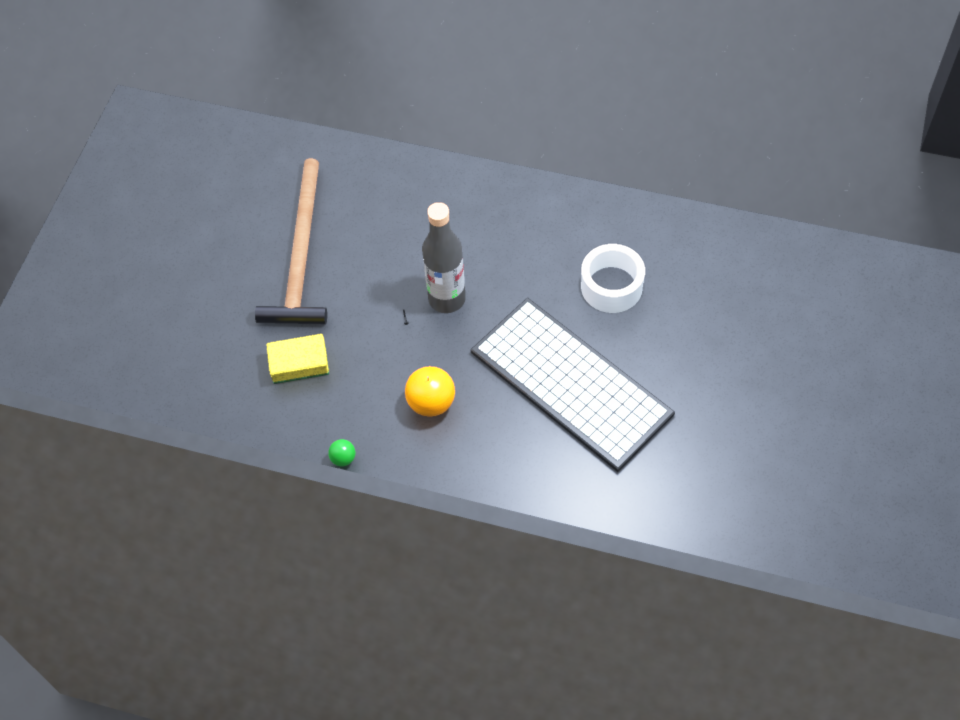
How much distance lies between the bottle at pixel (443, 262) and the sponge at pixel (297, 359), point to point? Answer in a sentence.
The straight-line distance between the bottle at pixel (443, 262) and the sponge at pixel (297, 359) is 0.27 metres.
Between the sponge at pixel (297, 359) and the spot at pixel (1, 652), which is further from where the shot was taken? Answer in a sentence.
For the spot at pixel (1, 652) versus the sponge at pixel (297, 359), the deeper object is the spot at pixel (1, 652).
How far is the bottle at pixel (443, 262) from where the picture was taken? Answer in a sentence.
From the look of it, the bottle at pixel (443, 262) is 2.07 metres from the camera.
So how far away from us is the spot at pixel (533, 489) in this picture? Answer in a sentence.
Looking through the camera, the spot at pixel (533, 489) is about 2.03 metres away.
